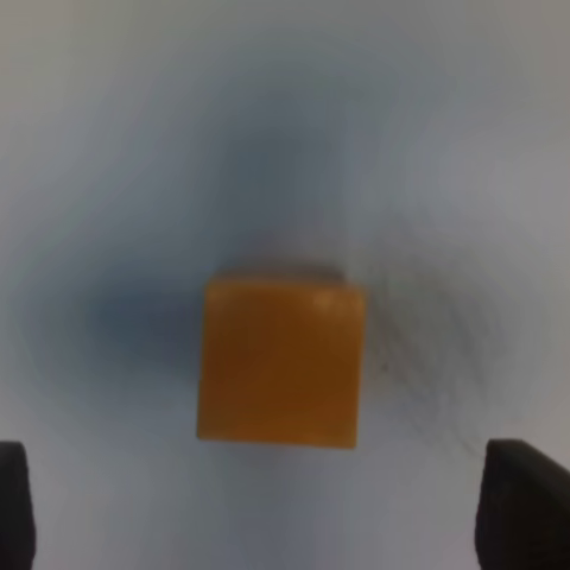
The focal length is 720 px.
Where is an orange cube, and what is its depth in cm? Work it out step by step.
Pixel: (278, 361)
Endpoints: (202, 348), (363, 359)
Apparent size = √((363 − 202)² + (359 − 348)²) = 161 px
Physical size ≈ 4.3 cm
Distance = focal length × physical size / apparent size = 720 × 4.3 / 161 = 19.2 cm
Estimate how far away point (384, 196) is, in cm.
22.6
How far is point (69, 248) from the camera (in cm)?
23.3
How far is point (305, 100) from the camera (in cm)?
22.6
